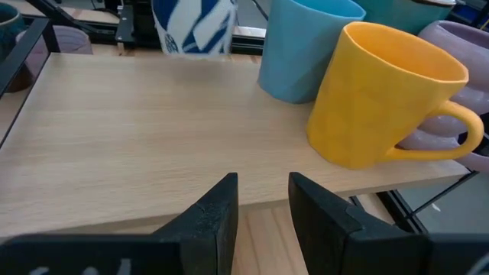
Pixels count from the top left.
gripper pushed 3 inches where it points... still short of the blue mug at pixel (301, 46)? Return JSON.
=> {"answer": true}
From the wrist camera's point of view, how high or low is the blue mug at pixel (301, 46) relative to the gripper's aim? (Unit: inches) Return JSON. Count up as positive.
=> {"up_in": 2.2}
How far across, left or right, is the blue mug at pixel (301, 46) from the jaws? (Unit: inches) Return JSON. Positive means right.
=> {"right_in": 1.7}
